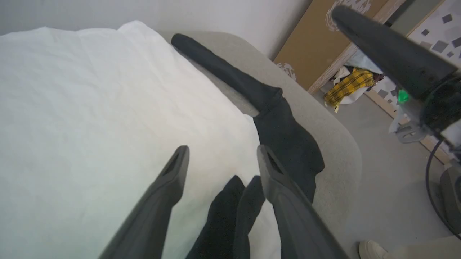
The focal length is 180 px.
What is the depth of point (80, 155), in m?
0.148
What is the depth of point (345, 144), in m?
0.365
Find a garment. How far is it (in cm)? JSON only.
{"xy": [359, 80], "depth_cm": 106.2}
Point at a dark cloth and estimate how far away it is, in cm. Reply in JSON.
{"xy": [283, 135], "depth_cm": 26.6}
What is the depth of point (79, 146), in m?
0.153
